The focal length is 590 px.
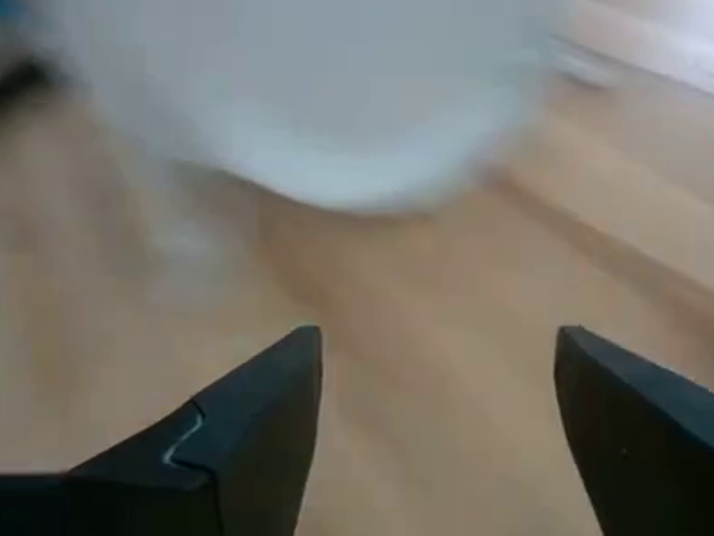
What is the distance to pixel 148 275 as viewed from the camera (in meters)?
0.31

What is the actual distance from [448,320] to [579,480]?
0.08 metres

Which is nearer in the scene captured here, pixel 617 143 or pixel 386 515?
pixel 386 515

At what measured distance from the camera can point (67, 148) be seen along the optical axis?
1.343 ft

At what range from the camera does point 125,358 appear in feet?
0.94

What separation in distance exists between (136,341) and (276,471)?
0.23m

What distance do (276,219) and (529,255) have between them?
0.13m

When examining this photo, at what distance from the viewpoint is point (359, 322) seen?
25.4 cm

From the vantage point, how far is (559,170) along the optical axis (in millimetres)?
263

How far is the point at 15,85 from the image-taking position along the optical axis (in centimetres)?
49.1

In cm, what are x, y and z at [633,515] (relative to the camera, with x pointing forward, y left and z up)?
(7.6, -3.7, -3.3)

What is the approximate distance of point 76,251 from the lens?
0.34 metres

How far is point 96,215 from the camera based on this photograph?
1.167 feet

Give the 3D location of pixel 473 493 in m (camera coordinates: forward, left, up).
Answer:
(0.199, -0.040, -0.077)

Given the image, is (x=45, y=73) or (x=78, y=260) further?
(x=45, y=73)

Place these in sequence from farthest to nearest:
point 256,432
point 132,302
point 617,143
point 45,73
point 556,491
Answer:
1. point 45,73
2. point 132,302
3. point 617,143
4. point 556,491
5. point 256,432

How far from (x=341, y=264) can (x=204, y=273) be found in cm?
7.4
